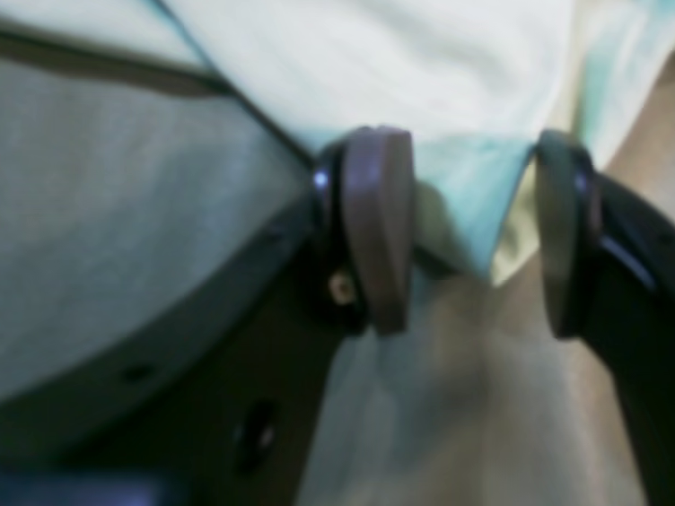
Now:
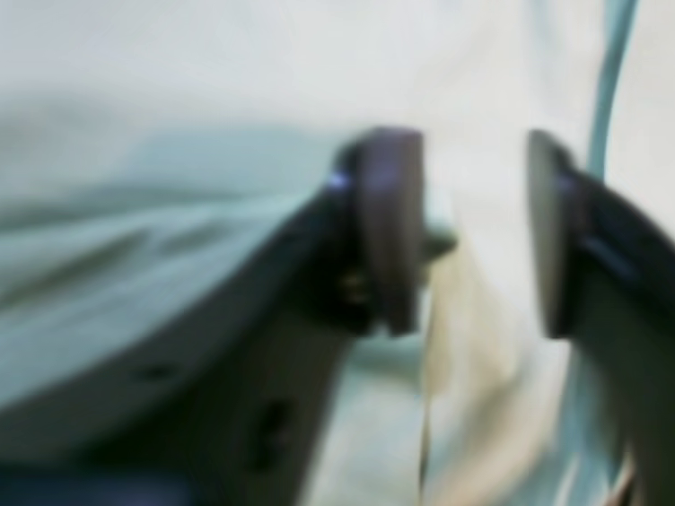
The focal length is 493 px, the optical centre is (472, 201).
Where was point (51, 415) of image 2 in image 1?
on the gripper
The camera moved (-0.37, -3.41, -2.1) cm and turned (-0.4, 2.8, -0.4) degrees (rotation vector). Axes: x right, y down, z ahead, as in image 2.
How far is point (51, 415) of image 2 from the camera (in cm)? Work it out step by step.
Same point in image 1: it moves with the camera, so can't triangulate
Estimated depth: about 4.9 cm
